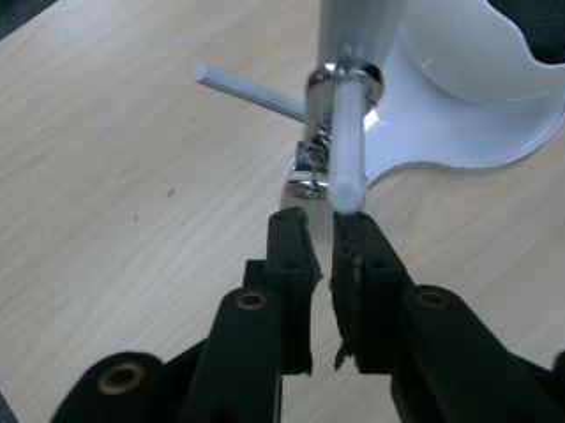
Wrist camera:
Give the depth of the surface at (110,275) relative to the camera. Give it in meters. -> ~0.300 m
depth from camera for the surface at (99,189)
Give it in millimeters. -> ~313 mm
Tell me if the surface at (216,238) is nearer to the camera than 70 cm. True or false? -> true
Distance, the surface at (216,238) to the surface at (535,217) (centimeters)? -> ~24.5 cm
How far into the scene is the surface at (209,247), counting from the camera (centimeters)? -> ~30.0 cm
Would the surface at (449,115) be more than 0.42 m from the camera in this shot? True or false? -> false
